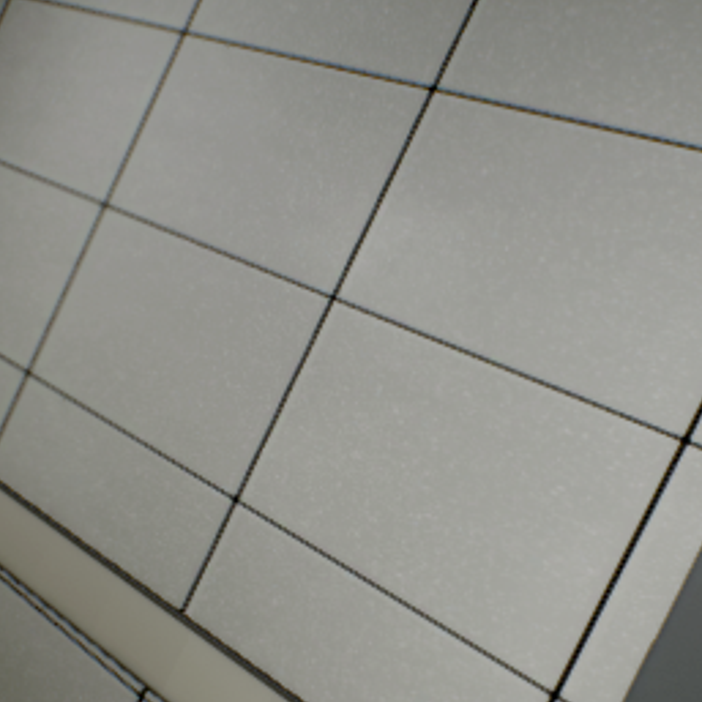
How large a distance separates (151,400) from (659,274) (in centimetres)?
119

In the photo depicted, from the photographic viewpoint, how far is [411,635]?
1.59 m

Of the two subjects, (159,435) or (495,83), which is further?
(159,435)

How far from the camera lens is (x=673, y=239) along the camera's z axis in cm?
159

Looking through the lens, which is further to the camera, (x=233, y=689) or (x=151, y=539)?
(x=151, y=539)

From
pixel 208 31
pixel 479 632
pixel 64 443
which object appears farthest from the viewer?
pixel 208 31

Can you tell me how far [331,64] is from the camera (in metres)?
2.15

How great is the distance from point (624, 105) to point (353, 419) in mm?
790

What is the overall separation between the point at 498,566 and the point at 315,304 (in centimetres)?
72

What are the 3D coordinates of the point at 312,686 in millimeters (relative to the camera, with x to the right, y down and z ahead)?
(-76, 675, 1659)

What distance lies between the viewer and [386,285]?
1877 millimetres

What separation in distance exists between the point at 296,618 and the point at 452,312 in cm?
69

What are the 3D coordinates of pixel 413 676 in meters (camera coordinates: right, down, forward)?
(0.12, 0.62, 1.56)

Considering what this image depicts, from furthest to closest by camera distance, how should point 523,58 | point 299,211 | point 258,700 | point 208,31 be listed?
point 208,31 → point 299,211 → point 523,58 → point 258,700

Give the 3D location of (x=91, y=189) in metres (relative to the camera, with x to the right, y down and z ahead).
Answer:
(-0.69, -0.40, 2.47)

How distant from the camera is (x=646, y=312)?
1570mm

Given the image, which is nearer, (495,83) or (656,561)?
(656,561)

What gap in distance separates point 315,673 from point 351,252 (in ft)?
2.93

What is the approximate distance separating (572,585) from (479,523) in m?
0.21

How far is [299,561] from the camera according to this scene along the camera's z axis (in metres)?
1.77

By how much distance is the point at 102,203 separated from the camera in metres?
2.43

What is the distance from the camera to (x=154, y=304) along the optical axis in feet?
7.27

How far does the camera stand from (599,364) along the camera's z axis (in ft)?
5.18
